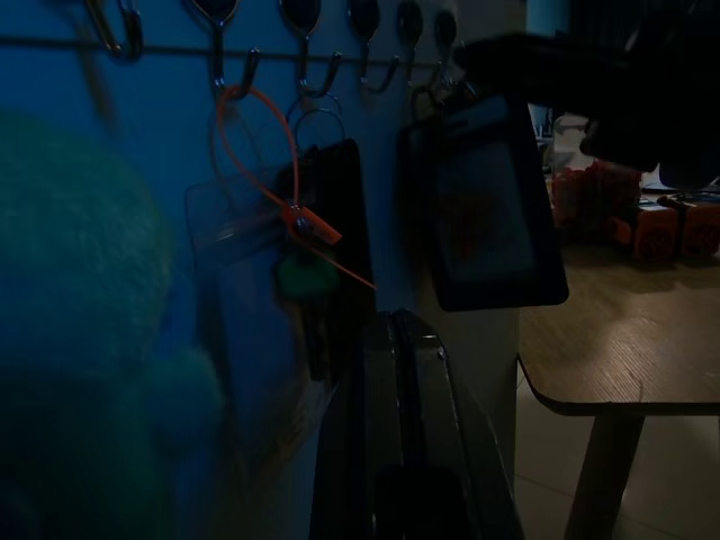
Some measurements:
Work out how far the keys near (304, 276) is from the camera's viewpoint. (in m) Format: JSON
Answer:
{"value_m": 0.163}
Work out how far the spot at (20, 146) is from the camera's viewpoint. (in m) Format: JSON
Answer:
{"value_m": 0.075}
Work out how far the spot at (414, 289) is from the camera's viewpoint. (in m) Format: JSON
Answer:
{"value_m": 0.275}
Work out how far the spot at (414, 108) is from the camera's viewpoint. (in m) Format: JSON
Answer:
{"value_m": 0.251}
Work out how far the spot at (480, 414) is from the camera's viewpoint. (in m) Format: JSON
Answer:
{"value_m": 0.074}
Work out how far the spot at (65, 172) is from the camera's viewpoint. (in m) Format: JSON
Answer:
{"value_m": 0.078}
